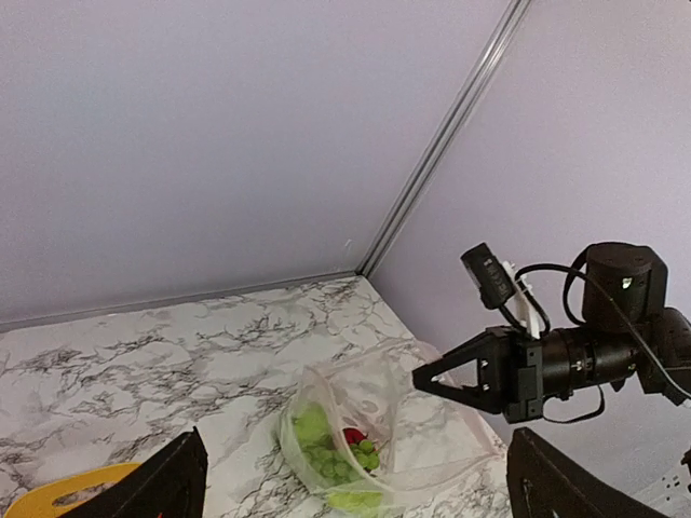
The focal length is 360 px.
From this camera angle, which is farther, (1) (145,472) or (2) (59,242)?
(2) (59,242)

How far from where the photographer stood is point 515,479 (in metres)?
0.084

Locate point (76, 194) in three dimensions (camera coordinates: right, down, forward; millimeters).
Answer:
(-369, -95, 385)

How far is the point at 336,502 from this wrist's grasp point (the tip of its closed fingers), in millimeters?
428

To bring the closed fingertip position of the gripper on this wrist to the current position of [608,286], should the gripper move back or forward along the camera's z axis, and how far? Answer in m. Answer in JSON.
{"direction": "forward", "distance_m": 0.137}

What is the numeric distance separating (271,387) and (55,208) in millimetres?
430

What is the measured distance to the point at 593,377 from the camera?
0.251 m

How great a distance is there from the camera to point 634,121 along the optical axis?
0.481 metres

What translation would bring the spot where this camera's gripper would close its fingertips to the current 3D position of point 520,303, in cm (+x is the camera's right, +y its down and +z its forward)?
(13.8, -2.2, 18.5)

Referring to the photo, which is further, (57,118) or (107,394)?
(107,394)

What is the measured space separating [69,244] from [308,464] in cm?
45.5

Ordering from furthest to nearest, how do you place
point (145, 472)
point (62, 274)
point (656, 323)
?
point (62, 274) > point (656, 323) > point (145, 472)

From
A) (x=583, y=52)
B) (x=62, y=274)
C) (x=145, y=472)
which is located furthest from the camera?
(x=583, y=52)

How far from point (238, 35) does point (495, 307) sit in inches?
16.91

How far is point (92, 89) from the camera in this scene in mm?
316

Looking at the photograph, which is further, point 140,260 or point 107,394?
point 140,260

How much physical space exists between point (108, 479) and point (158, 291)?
37.8 centimetres

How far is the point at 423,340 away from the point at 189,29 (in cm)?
78.8

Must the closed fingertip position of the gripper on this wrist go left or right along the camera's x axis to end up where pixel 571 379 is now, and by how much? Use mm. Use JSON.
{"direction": "right", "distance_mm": 180}

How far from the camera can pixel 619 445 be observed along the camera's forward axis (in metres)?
0.537

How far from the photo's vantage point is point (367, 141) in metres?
0.658

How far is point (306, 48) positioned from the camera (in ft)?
1.482

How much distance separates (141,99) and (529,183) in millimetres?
673

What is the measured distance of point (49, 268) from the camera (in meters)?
0.415

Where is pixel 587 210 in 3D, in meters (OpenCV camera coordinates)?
(0.434, -0.101, 0.571)

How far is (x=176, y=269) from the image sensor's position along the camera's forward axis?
0.588 meters

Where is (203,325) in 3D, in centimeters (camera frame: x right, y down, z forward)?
(-26.1, 10.4, 59.9)
